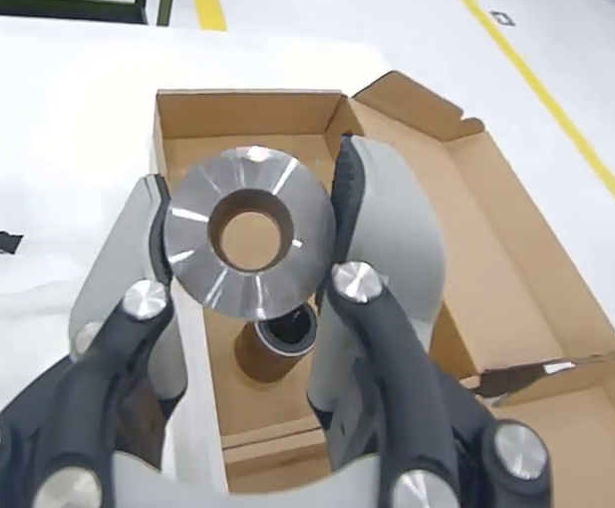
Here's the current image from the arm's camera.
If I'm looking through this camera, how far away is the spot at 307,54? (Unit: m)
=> I'd say 0.633 m.
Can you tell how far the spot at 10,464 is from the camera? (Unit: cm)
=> Close to 7.1 cm.
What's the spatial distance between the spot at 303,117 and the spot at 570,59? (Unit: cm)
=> Around 215.2 cm, point to point.
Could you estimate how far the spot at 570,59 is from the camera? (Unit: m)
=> Close to 2.141 m.
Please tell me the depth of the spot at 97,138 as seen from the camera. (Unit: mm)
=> The camera is 470 mm from the spot at 97,138.
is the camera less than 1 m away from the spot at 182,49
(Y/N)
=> Y.
